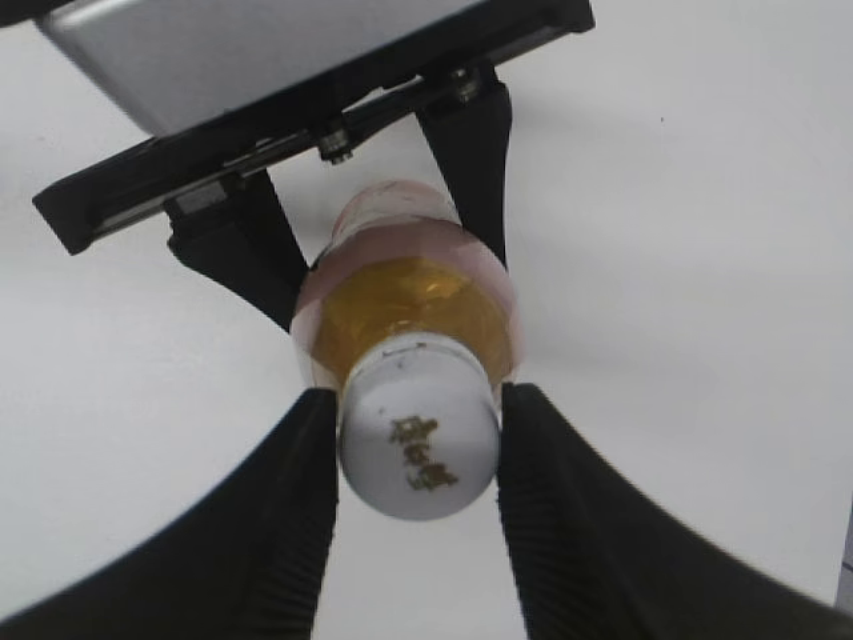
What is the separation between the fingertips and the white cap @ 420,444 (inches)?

0.4 inches

